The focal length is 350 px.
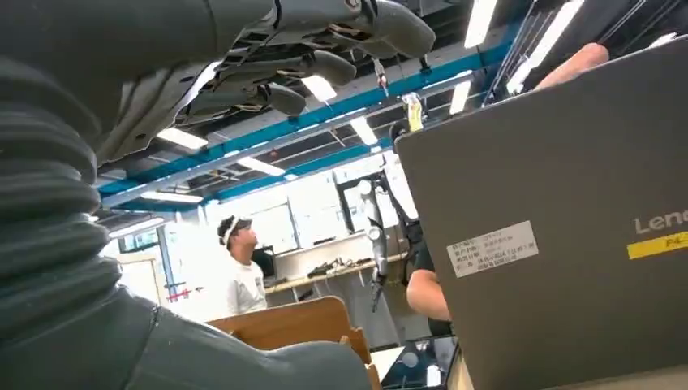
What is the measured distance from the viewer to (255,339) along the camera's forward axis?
26.1 centimetres

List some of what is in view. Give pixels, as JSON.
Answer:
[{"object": "grey ribbed cover", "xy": [49, 211]}]

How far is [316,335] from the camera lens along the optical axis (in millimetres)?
242
